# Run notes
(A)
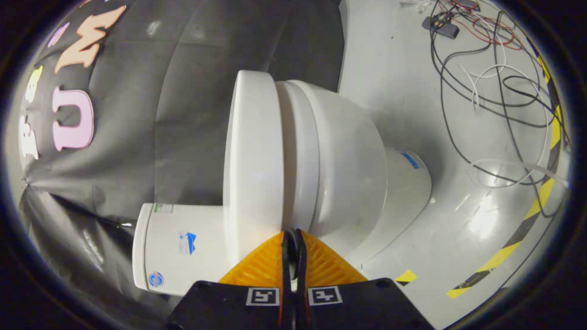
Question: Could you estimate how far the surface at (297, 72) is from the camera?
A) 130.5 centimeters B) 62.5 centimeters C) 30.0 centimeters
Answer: B

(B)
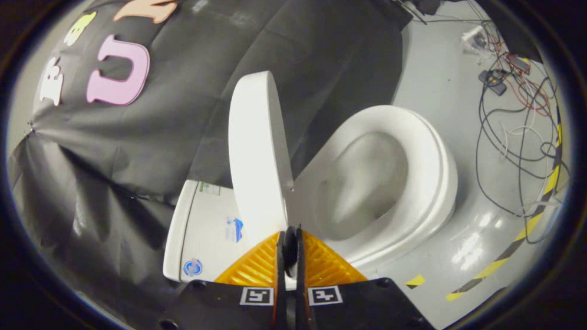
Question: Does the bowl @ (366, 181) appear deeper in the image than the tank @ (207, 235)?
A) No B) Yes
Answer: B

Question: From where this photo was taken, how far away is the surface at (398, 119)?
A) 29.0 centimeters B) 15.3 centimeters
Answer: A

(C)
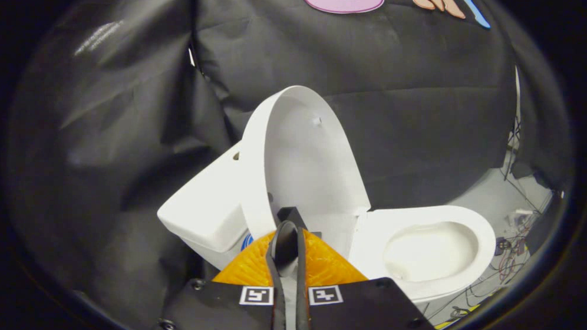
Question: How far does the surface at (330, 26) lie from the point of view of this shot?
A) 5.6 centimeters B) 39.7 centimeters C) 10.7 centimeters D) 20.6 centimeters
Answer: B

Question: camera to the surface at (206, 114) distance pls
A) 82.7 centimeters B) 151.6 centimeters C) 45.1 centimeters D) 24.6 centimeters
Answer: C

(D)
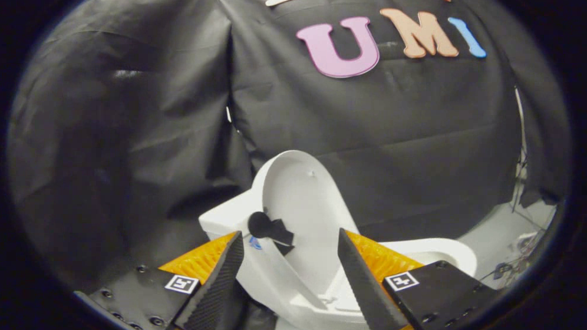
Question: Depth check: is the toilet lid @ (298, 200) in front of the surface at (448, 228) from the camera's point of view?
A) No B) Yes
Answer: B

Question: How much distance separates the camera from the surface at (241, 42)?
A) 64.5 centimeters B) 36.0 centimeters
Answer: A

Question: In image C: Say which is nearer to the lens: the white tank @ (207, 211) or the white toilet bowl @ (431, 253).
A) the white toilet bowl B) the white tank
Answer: B

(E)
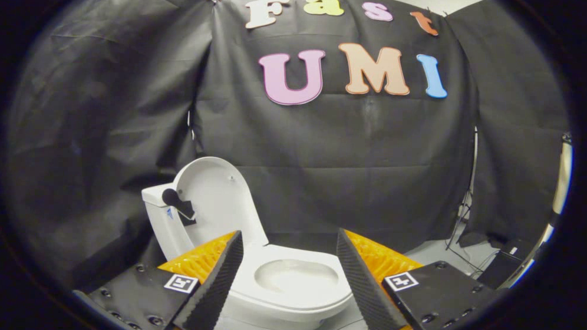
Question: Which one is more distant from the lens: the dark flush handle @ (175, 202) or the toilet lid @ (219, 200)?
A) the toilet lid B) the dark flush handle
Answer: A

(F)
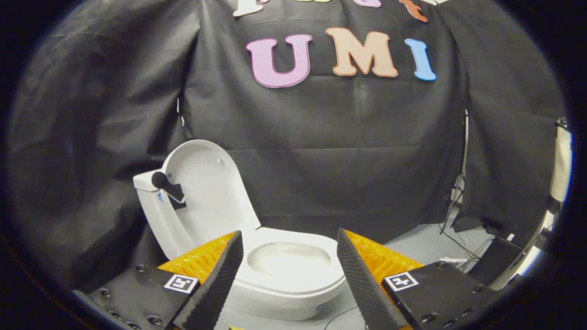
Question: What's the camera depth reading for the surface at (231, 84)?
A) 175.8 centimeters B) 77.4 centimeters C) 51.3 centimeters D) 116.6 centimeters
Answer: B

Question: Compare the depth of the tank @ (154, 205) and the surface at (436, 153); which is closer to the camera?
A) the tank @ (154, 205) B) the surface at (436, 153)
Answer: A

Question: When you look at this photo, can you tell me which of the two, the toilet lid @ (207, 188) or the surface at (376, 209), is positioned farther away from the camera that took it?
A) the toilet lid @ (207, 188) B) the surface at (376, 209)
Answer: B

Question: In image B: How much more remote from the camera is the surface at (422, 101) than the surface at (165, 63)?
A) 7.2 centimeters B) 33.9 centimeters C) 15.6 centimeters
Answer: C

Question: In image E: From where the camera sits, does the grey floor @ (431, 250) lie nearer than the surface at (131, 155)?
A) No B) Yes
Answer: A

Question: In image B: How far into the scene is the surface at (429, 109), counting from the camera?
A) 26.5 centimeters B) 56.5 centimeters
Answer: B

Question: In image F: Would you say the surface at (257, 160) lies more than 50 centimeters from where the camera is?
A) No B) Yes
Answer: B

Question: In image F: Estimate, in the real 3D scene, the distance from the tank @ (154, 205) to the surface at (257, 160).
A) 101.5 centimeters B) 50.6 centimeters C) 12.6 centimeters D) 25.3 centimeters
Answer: B

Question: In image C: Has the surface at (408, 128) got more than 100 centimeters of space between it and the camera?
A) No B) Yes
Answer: A

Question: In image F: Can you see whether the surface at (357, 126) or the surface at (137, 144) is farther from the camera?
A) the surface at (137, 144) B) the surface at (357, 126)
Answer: B

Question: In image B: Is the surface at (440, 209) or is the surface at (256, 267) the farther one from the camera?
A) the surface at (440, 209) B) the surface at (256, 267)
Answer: A

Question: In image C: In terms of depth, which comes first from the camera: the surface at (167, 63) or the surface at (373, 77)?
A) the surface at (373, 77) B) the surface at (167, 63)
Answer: B

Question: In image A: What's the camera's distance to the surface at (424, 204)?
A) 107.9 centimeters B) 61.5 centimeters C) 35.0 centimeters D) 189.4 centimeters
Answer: C

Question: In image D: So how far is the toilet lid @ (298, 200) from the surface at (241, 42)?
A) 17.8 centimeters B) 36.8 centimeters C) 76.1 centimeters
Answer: C

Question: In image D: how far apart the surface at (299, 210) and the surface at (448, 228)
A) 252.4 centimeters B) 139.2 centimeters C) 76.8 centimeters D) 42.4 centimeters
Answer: C

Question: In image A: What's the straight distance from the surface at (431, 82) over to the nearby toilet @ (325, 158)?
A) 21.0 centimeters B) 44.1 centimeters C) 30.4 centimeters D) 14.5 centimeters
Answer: B

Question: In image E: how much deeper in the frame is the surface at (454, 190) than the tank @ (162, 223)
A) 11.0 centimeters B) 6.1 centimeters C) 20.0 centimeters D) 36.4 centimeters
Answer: D

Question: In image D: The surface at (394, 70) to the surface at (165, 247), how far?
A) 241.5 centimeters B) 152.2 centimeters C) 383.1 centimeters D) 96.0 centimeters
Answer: D

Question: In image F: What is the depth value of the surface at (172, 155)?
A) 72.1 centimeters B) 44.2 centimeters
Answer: B

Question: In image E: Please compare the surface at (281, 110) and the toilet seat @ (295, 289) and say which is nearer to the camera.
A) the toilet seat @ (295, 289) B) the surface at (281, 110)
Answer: A

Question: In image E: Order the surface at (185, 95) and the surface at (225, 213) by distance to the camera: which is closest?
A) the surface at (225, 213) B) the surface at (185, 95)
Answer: A

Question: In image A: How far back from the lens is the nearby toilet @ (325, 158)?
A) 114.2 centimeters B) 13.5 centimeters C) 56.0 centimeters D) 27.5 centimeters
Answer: B

